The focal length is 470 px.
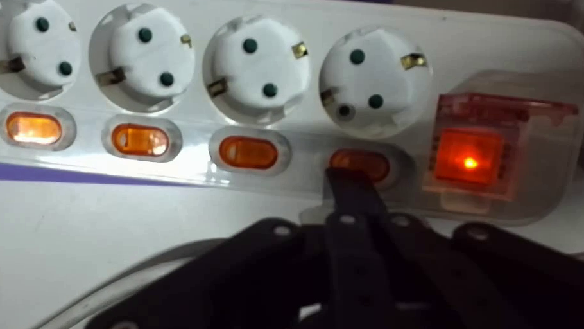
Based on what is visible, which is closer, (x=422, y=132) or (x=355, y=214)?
(x=355, y=214)

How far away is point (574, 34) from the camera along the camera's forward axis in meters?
0.161

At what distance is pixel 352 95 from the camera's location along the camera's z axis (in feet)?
0.610

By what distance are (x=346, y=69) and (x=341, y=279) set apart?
105 mm

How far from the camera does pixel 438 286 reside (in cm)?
9.7

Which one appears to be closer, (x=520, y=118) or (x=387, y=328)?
(x=387, y=328)

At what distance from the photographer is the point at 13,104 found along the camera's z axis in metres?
0.175

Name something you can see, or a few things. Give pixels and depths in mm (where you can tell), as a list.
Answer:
- square red switch [470, 157]: 177 mm
- extension cable [518, 50]
- orange switch [373, 164]: 178 mm

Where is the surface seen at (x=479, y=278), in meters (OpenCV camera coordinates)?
(0.038, 0.023, 0.100)

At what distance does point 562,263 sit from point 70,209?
20.4 cm

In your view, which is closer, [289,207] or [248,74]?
[248,74]

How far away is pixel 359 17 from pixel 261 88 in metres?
0.047

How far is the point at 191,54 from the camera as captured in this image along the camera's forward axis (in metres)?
0.180

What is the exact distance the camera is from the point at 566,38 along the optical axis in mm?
161

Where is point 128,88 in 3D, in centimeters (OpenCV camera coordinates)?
(-6.6, -3.0, 18.4)

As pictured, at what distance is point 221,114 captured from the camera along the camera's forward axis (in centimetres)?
17.4

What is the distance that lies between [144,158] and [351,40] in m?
0.090

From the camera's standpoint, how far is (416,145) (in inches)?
6.95
